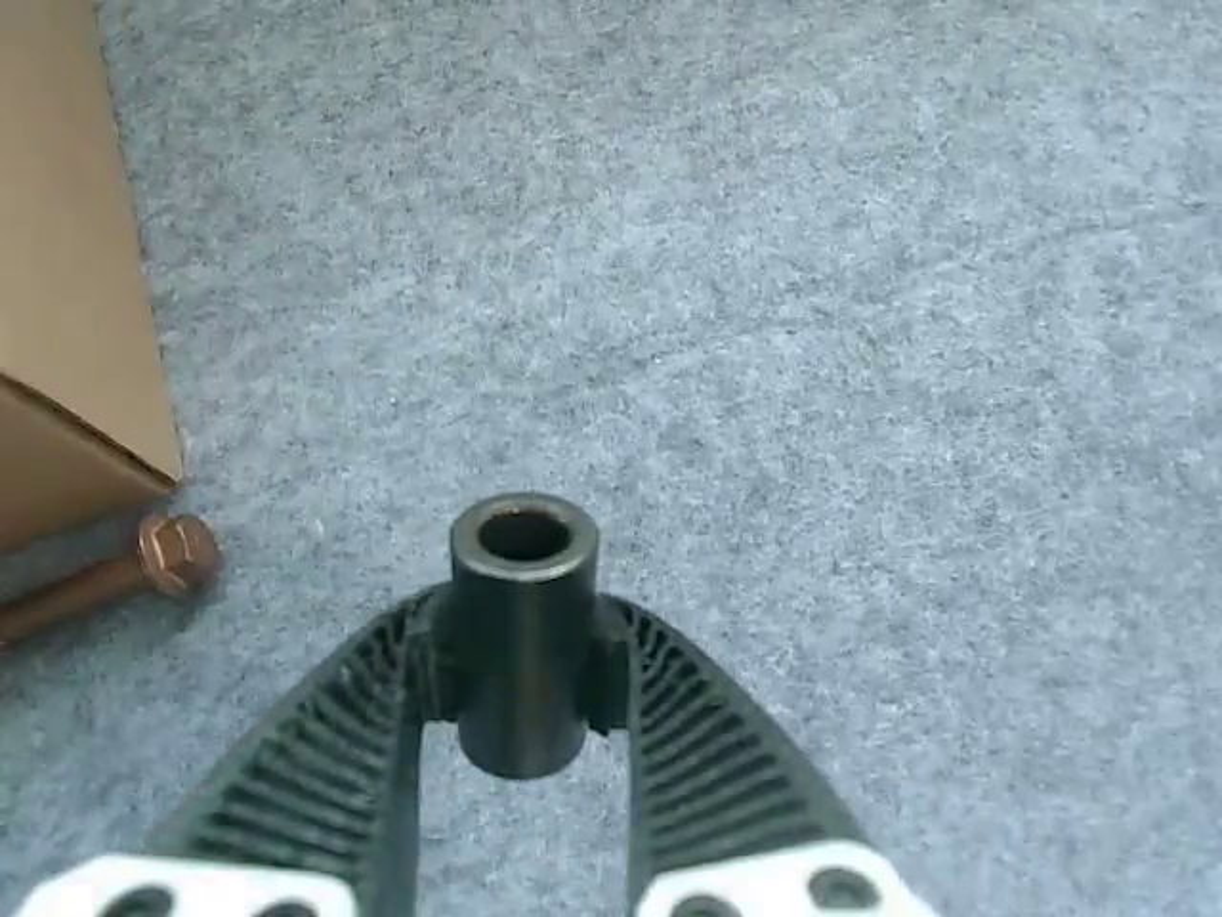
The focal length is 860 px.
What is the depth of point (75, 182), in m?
0.208
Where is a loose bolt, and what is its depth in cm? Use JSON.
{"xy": [168, 554], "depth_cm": 18.9}
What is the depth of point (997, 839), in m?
0.165
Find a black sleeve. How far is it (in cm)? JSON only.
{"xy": [520, 652], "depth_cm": 10.9}
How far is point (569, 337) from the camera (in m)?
0.215
